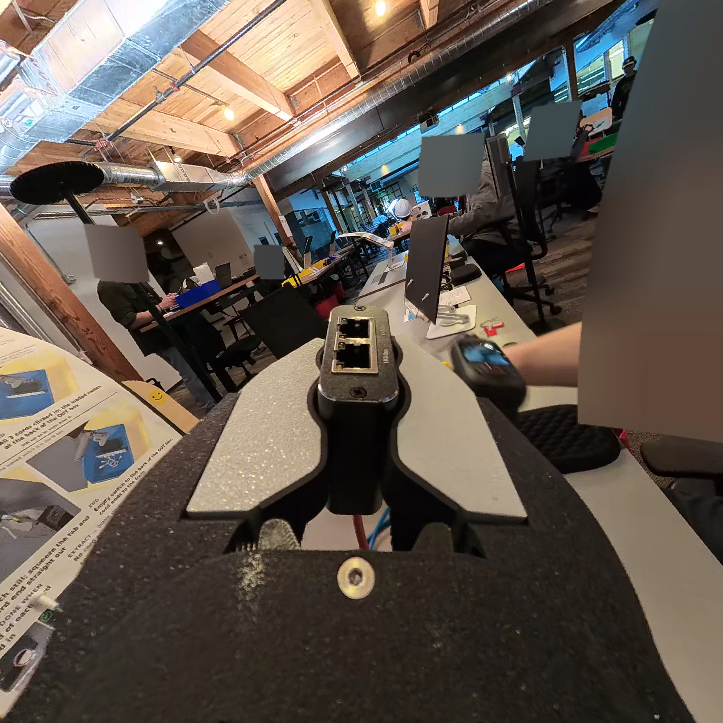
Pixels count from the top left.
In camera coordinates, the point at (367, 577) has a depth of 5.1 centimetres.
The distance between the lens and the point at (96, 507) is 35.9 centimetres.
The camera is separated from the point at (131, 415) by 44.2 centimetres.
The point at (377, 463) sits 9.4 centimetres from the camera.
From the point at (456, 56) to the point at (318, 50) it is 206.2 centimetres.
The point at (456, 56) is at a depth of 468.4 centimetres.
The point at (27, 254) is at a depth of 230.3 centimetres.
